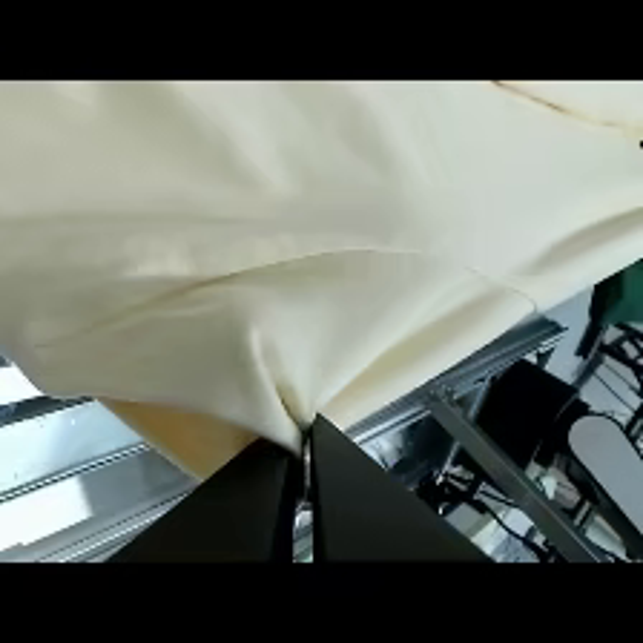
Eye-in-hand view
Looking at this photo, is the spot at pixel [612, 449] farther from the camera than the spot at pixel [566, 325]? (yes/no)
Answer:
no
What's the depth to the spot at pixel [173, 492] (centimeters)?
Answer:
39.9 centimetres
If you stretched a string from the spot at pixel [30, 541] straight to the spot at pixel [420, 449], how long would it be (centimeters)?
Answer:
42.5 centimetres
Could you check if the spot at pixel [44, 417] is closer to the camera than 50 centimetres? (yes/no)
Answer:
yes
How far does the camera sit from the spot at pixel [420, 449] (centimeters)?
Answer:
67.8 centimetres
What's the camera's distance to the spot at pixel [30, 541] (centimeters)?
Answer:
33.3 centimetres
